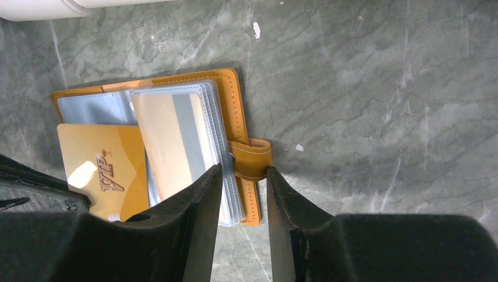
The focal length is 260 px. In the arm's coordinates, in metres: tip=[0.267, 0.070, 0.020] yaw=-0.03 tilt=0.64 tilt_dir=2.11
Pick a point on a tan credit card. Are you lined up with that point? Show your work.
Tan credit card: at (103, 150)
Going straight down, the gripper lands at: (243, 171)
Error right in the image ≈ -0.101 m
Error up in the image ≈ 0.003 m
Image right, in the arm's axes = (cos(yaw), sin(yaw)) = (cos(-0.03), sin(-0.03)) = (1.000, -0.030)
Image up, in the arm's axes = (-sin(yaw), cos(yaw)) = (0.030, 1.000)
Move = error right × image right + error up × image up = -0.101 × (1.000, -0.030) + 0.003 × (0.030, 1.000) = (-0.101, 0.006) m
New position = tip + move = (0.267, 0.070) + (-0.101, 0.006) = (0.166, 0.076) m
Length of the move = √((-0.101)² + 0.006²) = 0.101 m
Lined up (within 0.02 m)? 0.101 ≥ 0.02, so no
